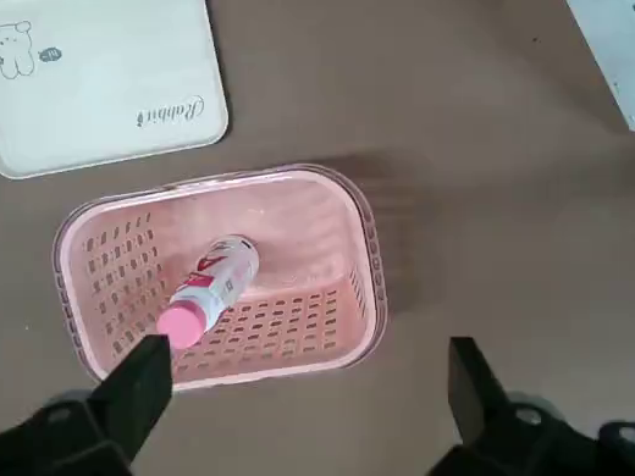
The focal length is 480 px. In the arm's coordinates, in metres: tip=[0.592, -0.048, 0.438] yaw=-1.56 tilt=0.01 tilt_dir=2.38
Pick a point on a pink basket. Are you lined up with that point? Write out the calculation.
Pink basket: pixel (313, 311)
Spot straight below the gripper: (341, 182)
Gap right in the image ≈ -0.033 m
Gap up in the image ≈ -0.145 m
Image right, in the arm's axes = (cos(yaw), sin(yaw)) = (cos(-1.56), sin(-1.56)) = (0.011, -1.000)
Image up, in the arm's axes = (-sin(yaw), cos(yaw)) = (1.000, 0.011)
Move = gap right · image right + gap up · image up = -0.033 · (0.011, -1.000) + (-0.145) · (1.000, 0.011) = (-0.145, 0.031) m
Goal = tip + move = (0.592, -0.048) + (-0.145, 0.031) = (0.447, -0.017) m
Distance to move = √((-0.145)² + 0.031²) = 0.148 m
Lined up (within 0.02 m)? 0.148 ≥ 0.02, so no
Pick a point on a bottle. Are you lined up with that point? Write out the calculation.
Bottle: pixel (226, 271)
Spot straight below the gripper: (341, 182)
Gap right in the image ≈ -0.117 m
Gap up in the image ≈ -0.079 m
Image right, in the arm's axes = (cos(yaw), sin(yaw)) = (cos(-1.56), sin(-1.56)) = (0.011, -1.000)
Image up, in the arm's axes = (-sin(yaw), cos(yaw)) = (1.000, 0.011)
Move = gap right · image right + gap up · image up = -0.117 · (0.011, -1.000) + (-0.079) · (1.000, 0.011) = (-0.080, 0.116) m
Goal = tip + move = (0.592, -0.048) + (-0.080, 0.116) = (0.512, 0.068) m
Distance to move = √((-0.080)² + 0.116²) = 0.141 m
Lined up (within 0.02 m)? 0.141 ≥ 0.02, so no
